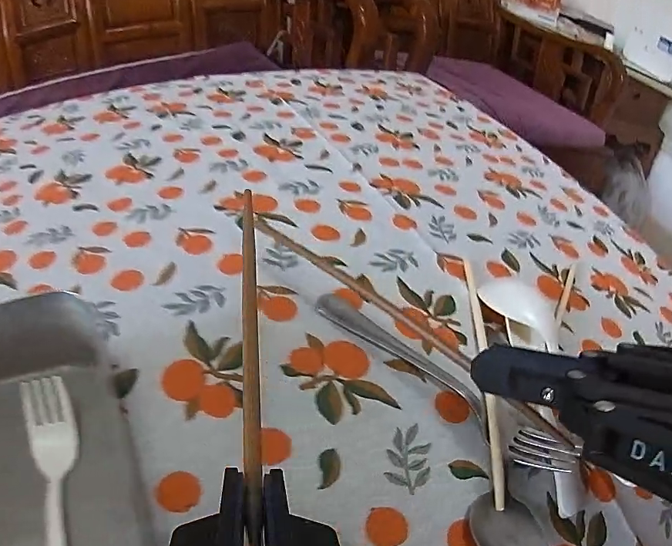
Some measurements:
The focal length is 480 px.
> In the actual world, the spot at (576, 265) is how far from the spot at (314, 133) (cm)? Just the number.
29.3
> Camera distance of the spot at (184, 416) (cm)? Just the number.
21.8
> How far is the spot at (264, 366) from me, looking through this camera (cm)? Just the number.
25.0
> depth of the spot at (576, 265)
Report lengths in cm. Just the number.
38.5
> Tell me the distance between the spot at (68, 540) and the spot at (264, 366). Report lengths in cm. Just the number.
13.6
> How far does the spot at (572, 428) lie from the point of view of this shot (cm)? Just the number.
14.6
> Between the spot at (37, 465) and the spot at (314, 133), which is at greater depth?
spot at (314, 133)
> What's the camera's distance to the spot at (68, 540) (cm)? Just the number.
15.6
